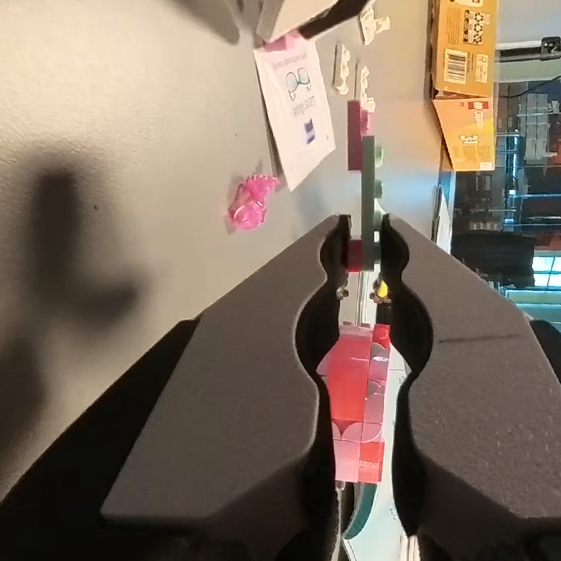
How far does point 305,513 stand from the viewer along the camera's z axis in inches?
2.92

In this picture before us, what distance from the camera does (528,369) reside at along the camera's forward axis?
80mm

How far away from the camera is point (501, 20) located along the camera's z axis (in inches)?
127.85

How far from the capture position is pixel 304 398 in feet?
0.266

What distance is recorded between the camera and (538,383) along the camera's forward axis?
7.7cm
